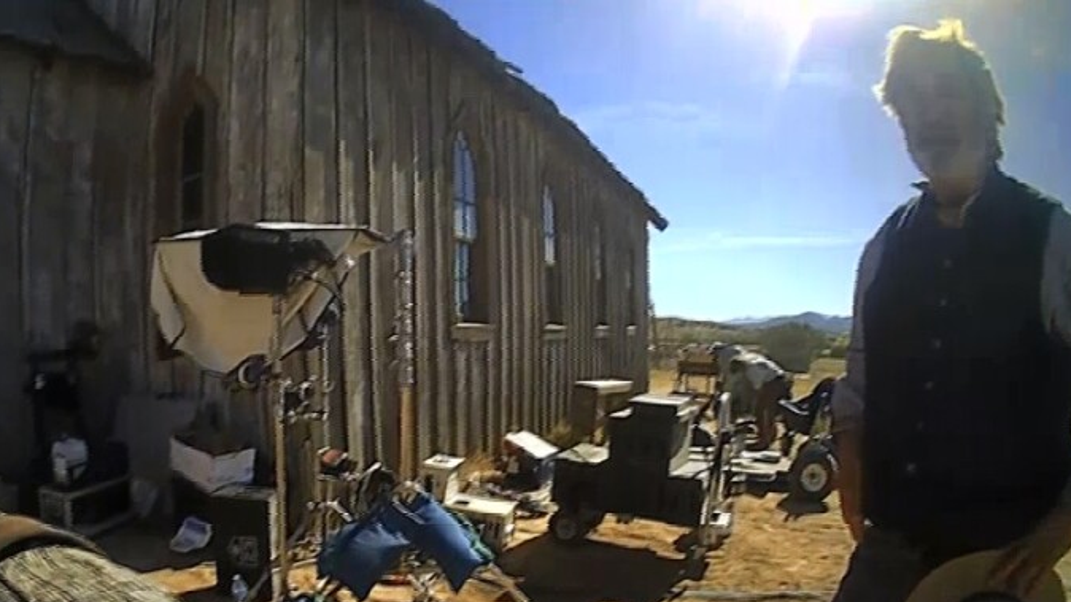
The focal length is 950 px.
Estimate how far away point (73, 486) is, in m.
2.094
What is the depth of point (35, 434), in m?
2.073
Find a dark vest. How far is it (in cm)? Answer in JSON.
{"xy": [965, 377], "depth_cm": 161.7}
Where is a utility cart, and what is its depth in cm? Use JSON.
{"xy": [652, 472], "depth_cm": 492.6}
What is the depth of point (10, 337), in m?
1.952
